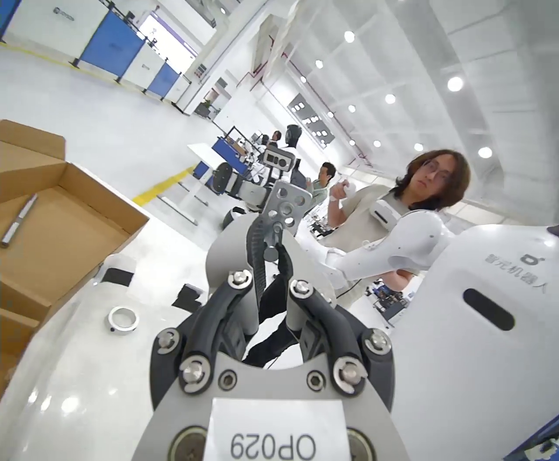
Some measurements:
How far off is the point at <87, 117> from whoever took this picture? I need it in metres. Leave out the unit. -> 2.21
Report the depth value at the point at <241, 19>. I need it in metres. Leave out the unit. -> 4.22
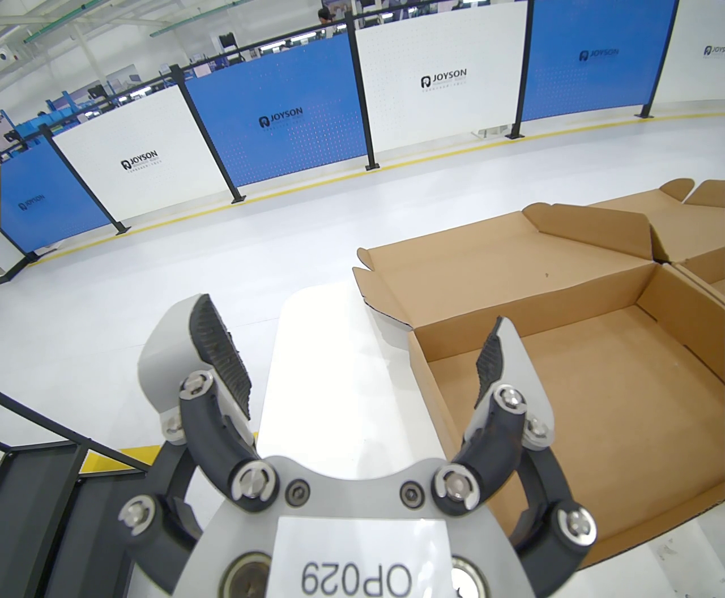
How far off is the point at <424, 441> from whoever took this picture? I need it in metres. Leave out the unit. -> 0.26
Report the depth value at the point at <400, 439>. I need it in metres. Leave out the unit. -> 0.27
